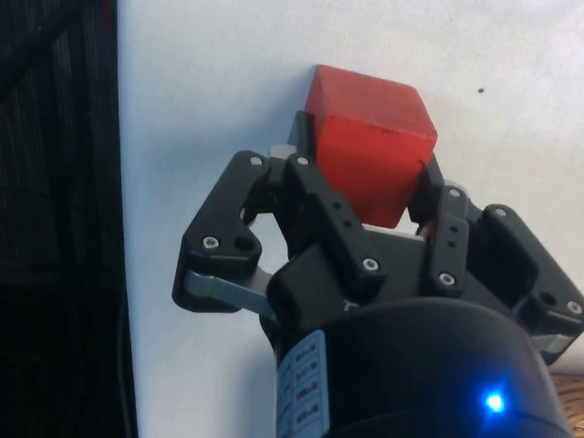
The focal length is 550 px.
* **viewer distance to pixel (335, 338) (inches):** 5
* **viewer distance to pixel (442, 64) (inches):** 10
* **depth at pixel (276, 182) (inches):** 8
* **depth of pixel (549, 208) (inches):** 12
* **pixel (292, 399) distance to camera (inches):** 5
* **pixel (549, 208) to pixel (422, 170) straight line (inches):** 5
* **farther object (pixel (557, 370) | pixel (422, 170)):** pixel (557, 370)
